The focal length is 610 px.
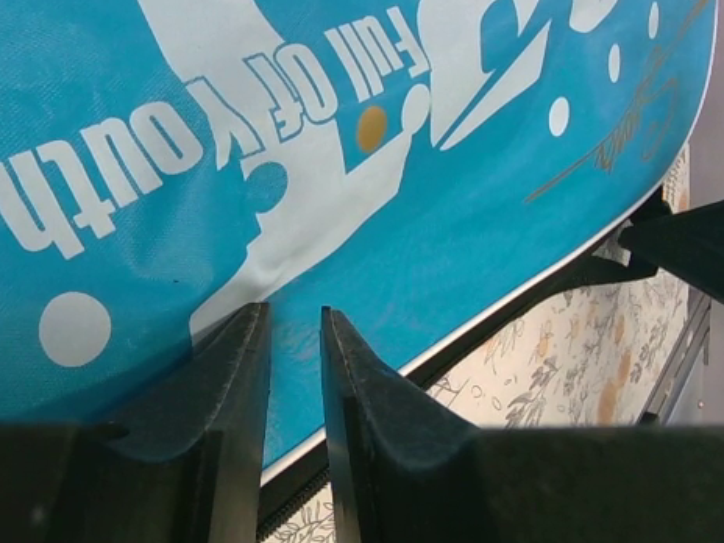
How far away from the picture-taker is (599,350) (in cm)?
42.7

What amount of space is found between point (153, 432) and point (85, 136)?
0.062 metres

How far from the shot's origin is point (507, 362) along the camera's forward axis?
1.025ft

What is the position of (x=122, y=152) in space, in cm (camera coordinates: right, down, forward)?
(-4.6, -2.3, 11.3)

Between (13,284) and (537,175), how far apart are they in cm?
20.6

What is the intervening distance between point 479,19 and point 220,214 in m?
0.108

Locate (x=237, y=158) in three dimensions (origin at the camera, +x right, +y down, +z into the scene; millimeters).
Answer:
(-28, -25, 134)

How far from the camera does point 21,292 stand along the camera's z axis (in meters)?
0.104

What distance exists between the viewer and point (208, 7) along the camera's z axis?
0.123 m

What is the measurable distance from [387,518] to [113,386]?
0.291 feet

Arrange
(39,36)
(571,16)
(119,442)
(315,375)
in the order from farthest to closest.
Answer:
(571,16)
(315,375)
(39,36)
(119,442)

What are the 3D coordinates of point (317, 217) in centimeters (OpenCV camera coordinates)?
(-1.2, -1.4, 15.8)

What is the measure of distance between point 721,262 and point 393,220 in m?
0.254

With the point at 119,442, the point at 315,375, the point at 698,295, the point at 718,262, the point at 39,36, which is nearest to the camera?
the point at 119,442

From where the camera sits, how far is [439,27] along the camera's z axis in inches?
6.89

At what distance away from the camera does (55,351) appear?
11.2 cm

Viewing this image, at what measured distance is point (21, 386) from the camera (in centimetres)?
10.8

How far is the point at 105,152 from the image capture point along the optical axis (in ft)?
0.363

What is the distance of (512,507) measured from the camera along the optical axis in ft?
0.106

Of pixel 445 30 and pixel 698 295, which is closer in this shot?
pixel 445 30

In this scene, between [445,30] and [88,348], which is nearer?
[88,348]

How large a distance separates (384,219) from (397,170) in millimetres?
15

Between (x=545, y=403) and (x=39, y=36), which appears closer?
(x=39, y=36)
